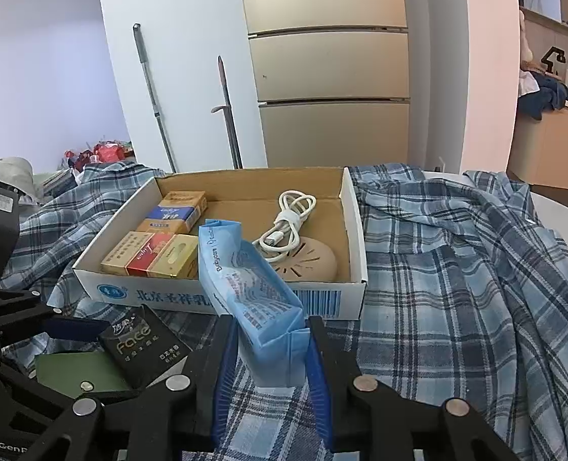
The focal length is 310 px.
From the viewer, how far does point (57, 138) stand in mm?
2316

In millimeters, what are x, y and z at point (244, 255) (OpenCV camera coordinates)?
(-17, 11, 138)

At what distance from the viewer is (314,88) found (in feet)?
3.18

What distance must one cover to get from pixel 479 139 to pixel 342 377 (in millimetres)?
1290

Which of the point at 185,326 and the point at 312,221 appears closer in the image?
the point at 185,326

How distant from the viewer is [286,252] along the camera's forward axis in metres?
0.26

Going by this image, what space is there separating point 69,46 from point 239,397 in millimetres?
3543

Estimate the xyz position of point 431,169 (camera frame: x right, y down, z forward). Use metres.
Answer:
(0.768, -0.324, 1.469)

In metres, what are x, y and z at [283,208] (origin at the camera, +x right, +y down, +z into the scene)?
(0.000, -0.022, 0.312)

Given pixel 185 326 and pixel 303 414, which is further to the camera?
pixel 185 326

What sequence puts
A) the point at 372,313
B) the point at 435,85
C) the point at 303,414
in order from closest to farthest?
1. the point at 303,414
2. the point at 372,313
3. the point at 435,85

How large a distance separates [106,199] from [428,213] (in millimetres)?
407

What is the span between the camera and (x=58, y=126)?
2.31 meters

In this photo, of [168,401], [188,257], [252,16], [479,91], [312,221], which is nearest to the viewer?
[168,401]

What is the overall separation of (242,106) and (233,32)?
0.41 m

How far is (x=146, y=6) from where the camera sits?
4.031ft

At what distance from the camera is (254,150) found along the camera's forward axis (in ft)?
5.48

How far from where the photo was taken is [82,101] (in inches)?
100.05

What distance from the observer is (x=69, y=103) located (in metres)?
2.38

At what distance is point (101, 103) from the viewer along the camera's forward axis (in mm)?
2796

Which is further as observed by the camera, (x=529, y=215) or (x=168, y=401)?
(x=529, y=215)

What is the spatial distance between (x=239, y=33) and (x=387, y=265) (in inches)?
58.35

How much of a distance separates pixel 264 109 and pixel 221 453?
1046 mm
